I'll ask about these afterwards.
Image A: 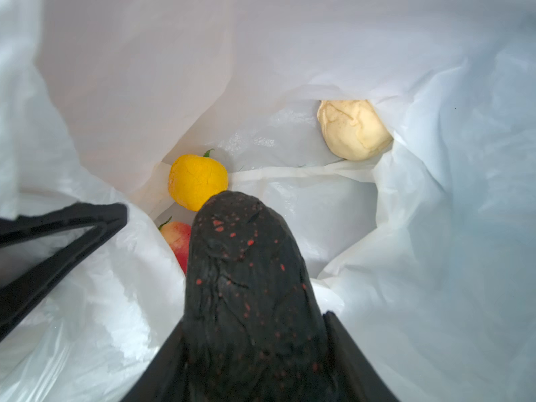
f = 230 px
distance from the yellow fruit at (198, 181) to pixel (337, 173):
6.3 in
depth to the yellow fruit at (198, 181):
9.2 in
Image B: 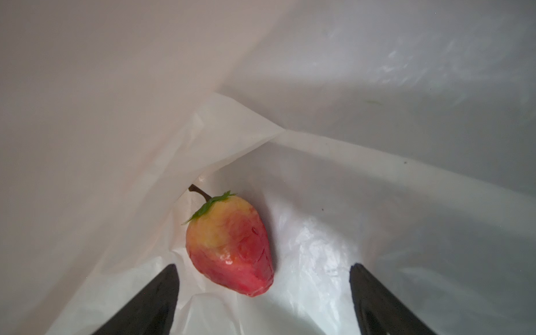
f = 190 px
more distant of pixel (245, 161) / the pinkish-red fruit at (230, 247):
pixel (245, 161)
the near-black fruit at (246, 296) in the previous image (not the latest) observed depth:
2.7 in
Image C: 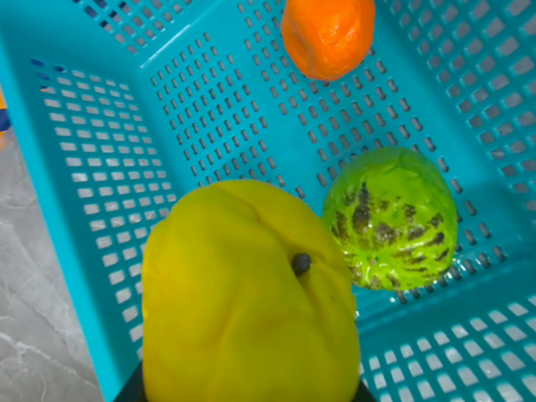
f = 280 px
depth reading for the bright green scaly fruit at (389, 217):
5.2 in
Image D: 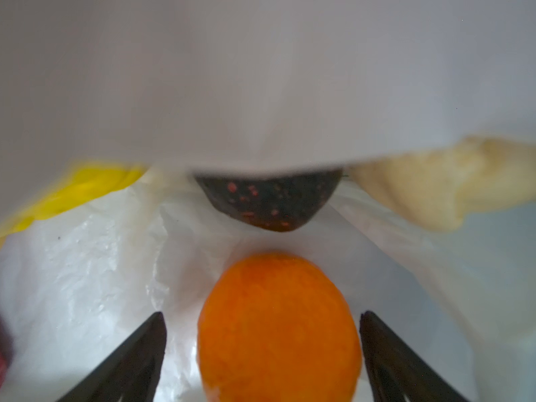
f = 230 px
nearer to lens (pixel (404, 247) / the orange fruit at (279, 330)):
the orange fruit at (279, 330)
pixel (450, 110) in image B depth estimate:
3.3 in
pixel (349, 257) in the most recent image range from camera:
4.7 in
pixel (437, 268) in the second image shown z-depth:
3.6 in
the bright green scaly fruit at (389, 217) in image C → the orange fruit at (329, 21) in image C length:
4.1 in
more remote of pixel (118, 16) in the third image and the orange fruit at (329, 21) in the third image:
pixel (118, 16) in the third image
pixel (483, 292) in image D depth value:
5.1 in
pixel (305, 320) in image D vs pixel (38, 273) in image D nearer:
pixel (305, 320) in image D
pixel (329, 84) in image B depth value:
4.4 in
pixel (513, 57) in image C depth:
5.4 in
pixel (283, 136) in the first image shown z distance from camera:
11.3 in
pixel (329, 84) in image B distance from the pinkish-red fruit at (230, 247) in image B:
4.4 in
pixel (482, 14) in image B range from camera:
3.0 in
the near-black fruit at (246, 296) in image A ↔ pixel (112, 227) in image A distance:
4.3 in
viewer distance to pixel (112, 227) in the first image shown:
5.2 in
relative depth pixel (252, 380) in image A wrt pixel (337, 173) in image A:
-8.2 in
